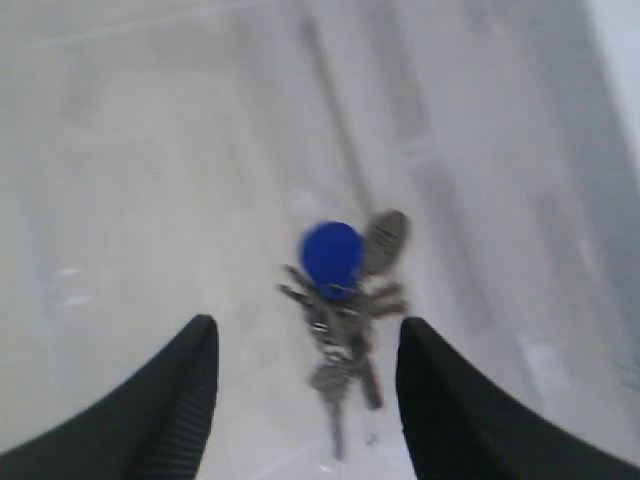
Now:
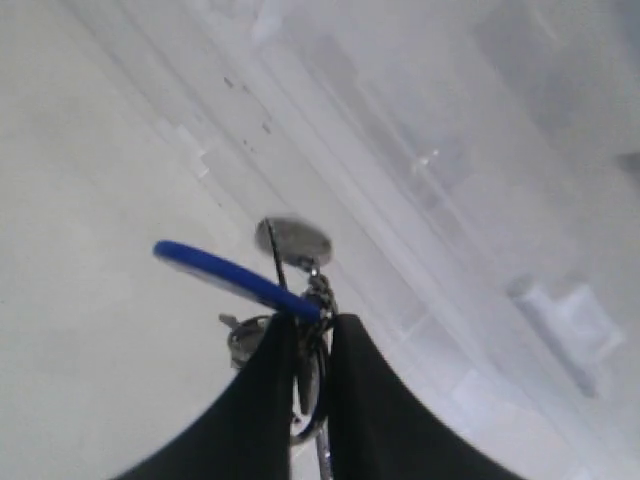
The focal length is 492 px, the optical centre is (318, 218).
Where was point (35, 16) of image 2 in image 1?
[254, 101]
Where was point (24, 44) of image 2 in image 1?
[243, 118]
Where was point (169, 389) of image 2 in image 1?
[271, 385]
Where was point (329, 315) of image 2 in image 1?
on the gripper
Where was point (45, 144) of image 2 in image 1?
[237, 186]
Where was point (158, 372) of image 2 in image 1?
[267, 369]
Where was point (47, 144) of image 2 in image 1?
[239, 186]
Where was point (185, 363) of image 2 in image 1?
[286, 368]
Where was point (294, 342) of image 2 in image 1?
on the gripper
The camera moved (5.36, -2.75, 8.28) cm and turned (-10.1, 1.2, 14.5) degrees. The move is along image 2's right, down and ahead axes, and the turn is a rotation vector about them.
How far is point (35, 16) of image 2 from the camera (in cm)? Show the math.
Match in image 1: (254, 101)
Lens distortion: small
Corrected for the turn = (254, 101) rotated by (10.1, -1.2, -14.5) degrees = (199, 28)
Parallax in x = 199 − 35 = 164 px
Pixels from centre = 199 − 318 = -119 px
Depth = (focal length × move right − pixels from centre × move ahead) / parallax = (492 × 5.36 − (-119) × 8.28) / 164 = (2637.12 − (-985.32)) / 164 = 3622.44 / 164 = 22.1 cm
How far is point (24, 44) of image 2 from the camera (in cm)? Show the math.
Match in image 1: (243, 118)
Lens distortion: small
Corrected for the turn = (243, 118) rotated by (10.1, -1.2, -14.5) degrees = (193, 49)
Parallax in x = 193 − 24 = 169 px
Pixels from centre = 193 − 318 = -125 px
Depth = (focal length × move right − pixels from centre × move ahead) / parallax = (492 × 5.36 − (-125) × 8.28) / 169 = (2637.12 − (-1035)) / 169 = 3672.12 / 169 = 21.7 cm
